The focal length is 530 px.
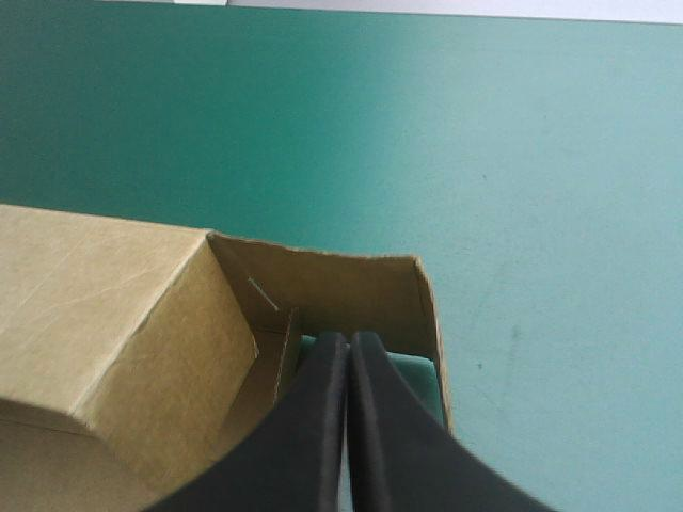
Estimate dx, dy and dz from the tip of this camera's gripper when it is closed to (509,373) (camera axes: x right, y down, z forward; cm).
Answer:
(12.2, 7.1, 26.3)

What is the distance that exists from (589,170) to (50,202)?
1.669ft

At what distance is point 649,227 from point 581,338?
0.377ft

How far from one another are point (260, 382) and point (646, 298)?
29.7 cm

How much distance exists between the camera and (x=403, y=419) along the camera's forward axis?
83 millimetres

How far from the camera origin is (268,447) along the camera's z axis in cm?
7.4

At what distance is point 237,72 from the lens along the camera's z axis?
23.07 inches

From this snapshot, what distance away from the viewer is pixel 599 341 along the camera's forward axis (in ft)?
1.27

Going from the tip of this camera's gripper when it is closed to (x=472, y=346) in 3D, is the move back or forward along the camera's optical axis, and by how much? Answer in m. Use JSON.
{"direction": "forward", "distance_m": 0.277}

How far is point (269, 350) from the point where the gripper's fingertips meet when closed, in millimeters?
303

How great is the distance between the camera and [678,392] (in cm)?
36.5

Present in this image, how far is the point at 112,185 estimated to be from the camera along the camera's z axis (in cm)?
52.8

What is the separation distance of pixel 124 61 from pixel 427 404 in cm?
51.0

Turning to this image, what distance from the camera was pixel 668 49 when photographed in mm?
517

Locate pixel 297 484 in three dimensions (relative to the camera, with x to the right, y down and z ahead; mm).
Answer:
(-5, 31, 64)

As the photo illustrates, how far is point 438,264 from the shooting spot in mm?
436

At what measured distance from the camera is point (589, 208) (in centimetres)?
44.4

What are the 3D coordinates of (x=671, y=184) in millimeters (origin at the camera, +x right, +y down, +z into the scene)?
(277, -40, 445)

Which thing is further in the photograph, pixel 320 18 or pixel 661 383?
pixel 320 18

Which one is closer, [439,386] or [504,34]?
[439,386]

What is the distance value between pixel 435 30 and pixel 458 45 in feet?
0.11

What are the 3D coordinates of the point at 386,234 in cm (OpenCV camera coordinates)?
(4.1, 0.2, 45.7)

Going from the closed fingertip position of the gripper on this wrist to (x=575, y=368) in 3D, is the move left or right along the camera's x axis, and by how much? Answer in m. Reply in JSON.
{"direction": "right", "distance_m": 0.168}

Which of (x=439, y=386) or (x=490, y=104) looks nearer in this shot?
(x=439, y=386)

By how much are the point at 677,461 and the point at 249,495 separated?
1.256ft
